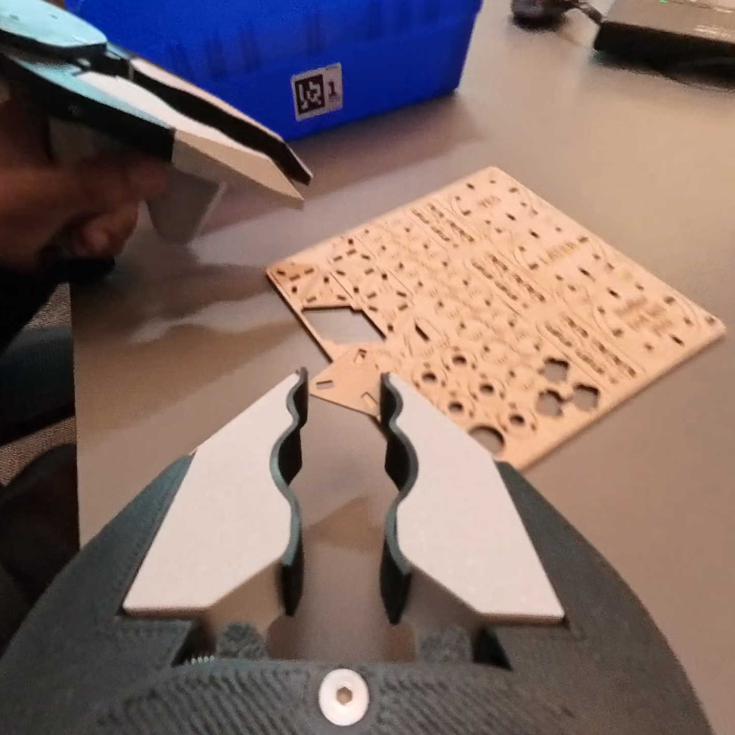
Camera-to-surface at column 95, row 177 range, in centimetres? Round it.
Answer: 20 cm
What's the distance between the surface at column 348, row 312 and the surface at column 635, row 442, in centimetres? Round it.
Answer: 16 cm
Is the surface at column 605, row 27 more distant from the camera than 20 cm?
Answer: yes
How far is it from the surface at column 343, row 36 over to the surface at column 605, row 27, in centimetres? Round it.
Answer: 25 cm
